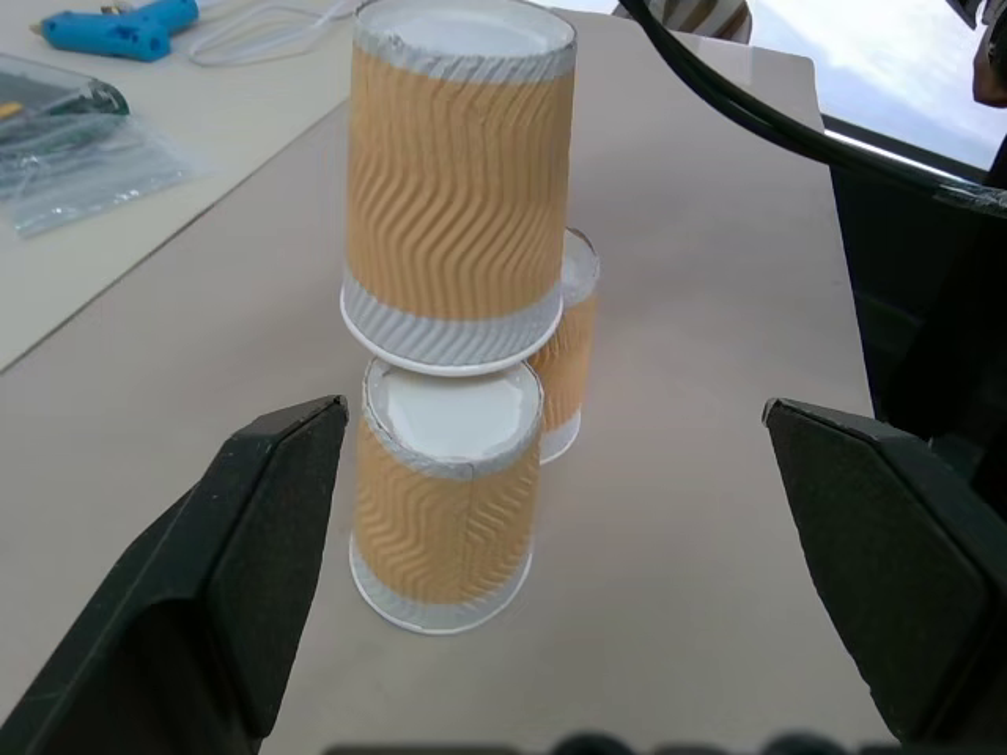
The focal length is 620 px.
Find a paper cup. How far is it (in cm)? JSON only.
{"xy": [463, 82], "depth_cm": 12.0}
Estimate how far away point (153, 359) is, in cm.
27.9
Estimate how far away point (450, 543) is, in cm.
17.6
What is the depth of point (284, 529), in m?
0.075
